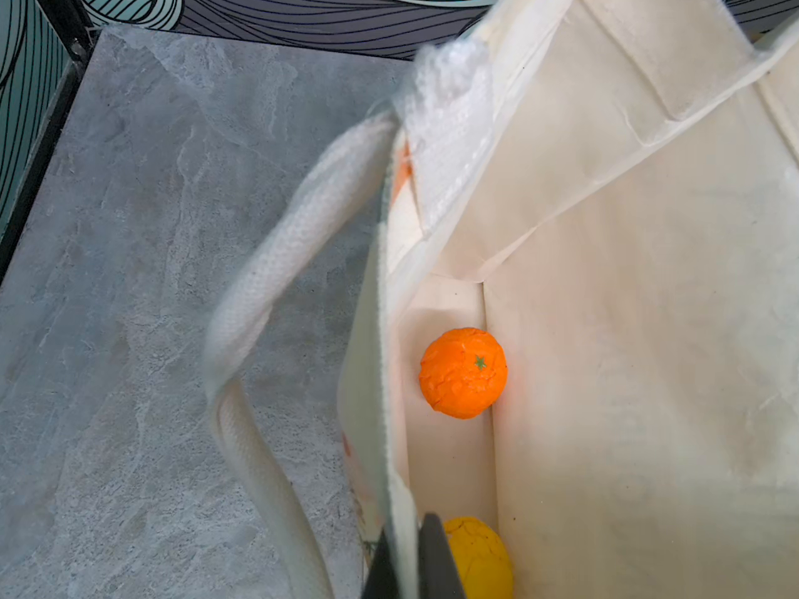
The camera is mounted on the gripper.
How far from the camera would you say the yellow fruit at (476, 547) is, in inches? 11.3 inches
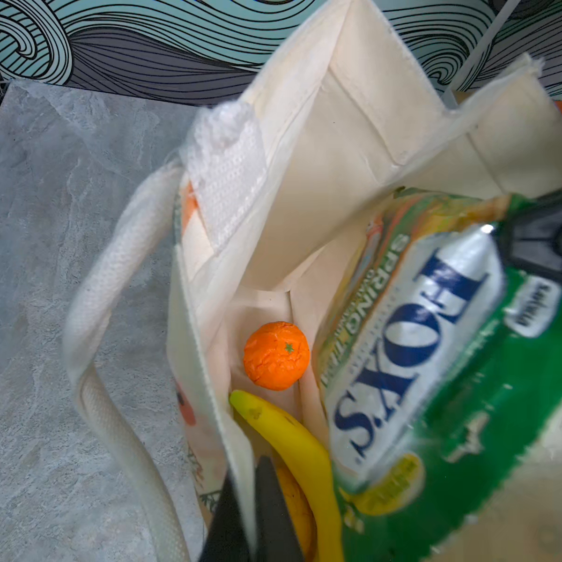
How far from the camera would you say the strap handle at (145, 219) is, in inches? 3.6 inches
